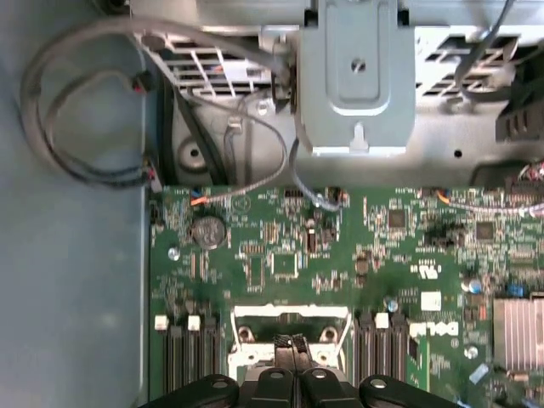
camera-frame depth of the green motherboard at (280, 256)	22 cm
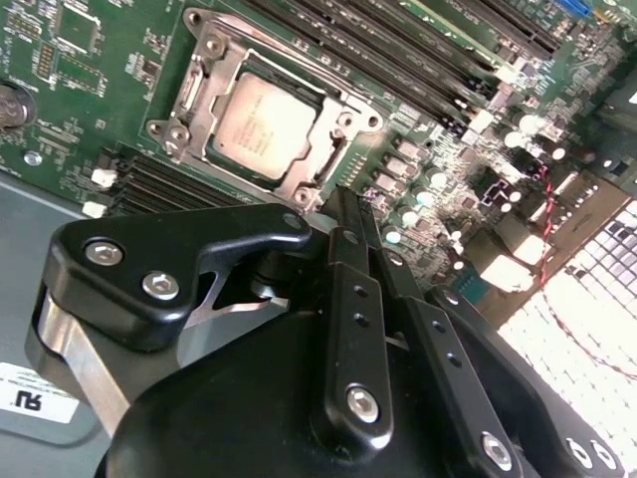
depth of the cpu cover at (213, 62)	18 cm
